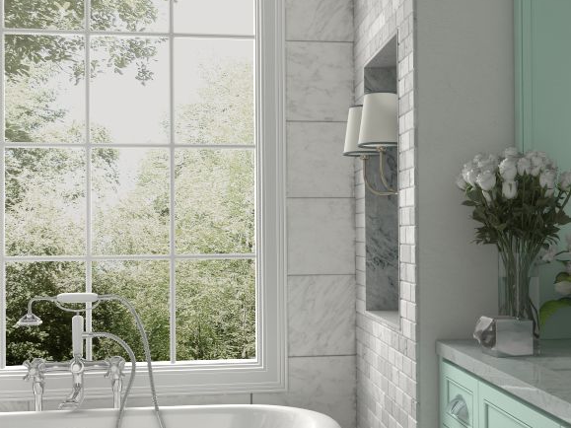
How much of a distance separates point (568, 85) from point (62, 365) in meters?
2.41

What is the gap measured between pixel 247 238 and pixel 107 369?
537 cm

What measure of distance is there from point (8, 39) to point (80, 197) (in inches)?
68.7

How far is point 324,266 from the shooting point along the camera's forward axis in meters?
4.16

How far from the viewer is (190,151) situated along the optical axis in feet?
30.2

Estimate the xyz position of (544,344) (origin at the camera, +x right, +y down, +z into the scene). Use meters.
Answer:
(0.85, 0.43, 2.81)

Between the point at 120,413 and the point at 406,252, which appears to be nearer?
the point at 406,252

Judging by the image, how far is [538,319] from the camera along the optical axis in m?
2.73

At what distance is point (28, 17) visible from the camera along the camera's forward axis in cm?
908

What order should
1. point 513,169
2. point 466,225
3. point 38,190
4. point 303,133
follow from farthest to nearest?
1. point 38,190
2. point 303,133
3. point 466,225
4. point 513,169

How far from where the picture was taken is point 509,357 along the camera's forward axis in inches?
100.0

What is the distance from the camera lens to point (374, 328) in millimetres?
3705

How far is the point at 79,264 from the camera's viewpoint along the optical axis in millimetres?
9066

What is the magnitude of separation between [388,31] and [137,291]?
20.4ft

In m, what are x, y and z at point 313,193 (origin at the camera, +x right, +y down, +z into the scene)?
(0.13, -0.10, 4.16)

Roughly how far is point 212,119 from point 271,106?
5.14 metres

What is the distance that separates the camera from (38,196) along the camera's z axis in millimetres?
9052

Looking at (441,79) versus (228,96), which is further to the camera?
(228,96)

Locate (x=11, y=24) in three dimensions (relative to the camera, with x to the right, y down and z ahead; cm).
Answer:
(-277, -192, 907)

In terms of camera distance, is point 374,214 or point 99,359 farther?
point 99,359

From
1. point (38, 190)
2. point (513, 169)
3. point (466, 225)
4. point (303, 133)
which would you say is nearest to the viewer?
point (513, 169)

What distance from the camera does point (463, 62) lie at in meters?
3.00

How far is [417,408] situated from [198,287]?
20.9 feet
